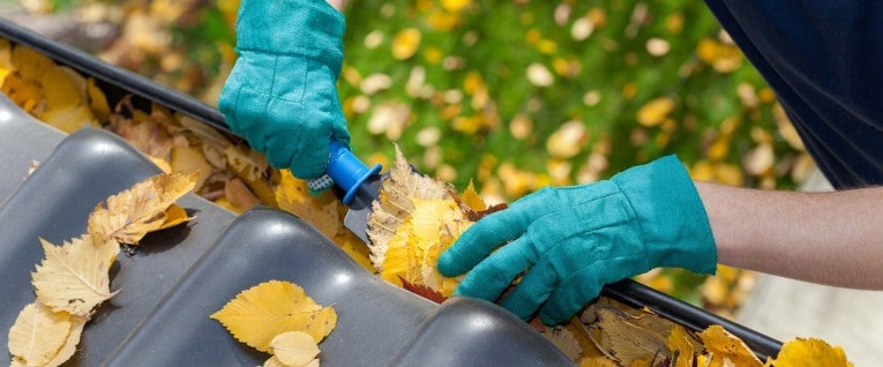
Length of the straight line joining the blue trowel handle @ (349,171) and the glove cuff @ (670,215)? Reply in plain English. Straight line: 28.3cm.
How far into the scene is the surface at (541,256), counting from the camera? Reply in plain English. 107.6cm.
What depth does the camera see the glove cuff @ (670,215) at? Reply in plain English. The glove cuff @ (670,215) sits about 109.4cm away.
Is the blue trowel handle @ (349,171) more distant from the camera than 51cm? Yes.
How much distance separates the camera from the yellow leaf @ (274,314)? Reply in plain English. 99.5cm.
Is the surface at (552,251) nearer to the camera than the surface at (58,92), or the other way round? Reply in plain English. Going with the surface at (552,251).
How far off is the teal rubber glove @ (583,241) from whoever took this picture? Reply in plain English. Somewhere near 108.3cm.
